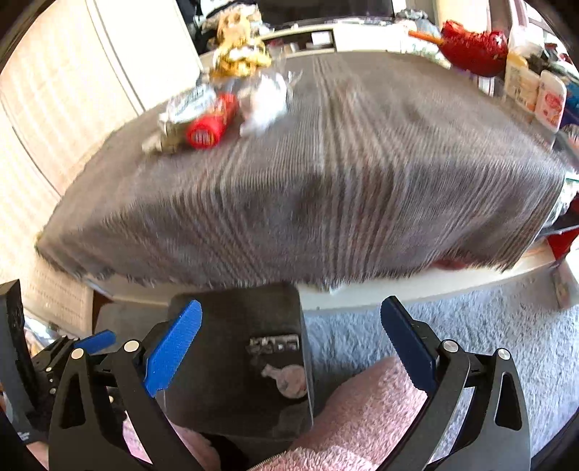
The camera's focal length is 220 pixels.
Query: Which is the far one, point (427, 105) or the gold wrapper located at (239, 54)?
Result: the gold wrapper located at (239, 54)
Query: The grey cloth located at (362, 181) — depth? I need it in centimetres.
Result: roughly 13.9 cm
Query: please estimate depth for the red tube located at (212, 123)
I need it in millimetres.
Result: roughly 183 mm
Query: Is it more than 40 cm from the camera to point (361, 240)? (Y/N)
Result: N
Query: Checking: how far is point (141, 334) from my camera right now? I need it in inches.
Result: roughly 19.4 in
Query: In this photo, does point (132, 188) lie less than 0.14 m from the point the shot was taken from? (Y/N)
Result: N
